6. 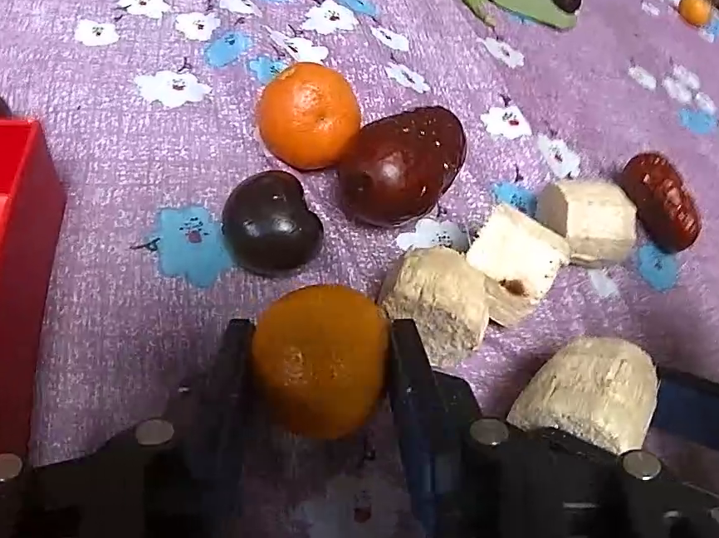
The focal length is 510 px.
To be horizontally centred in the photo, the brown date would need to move left.
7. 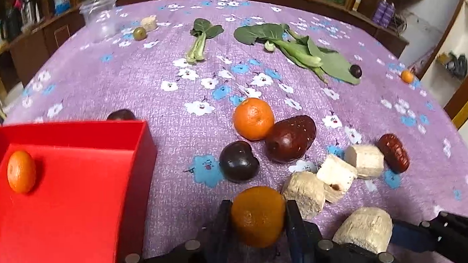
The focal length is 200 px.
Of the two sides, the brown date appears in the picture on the right.
